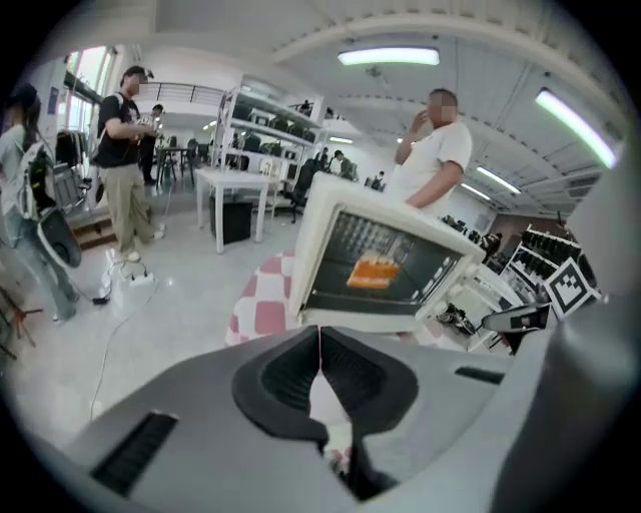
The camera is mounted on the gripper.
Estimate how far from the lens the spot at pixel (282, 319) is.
11.9 inches
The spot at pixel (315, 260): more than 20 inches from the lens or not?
Nope
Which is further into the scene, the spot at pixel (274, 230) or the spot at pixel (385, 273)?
The spot at pixel (274, 230)
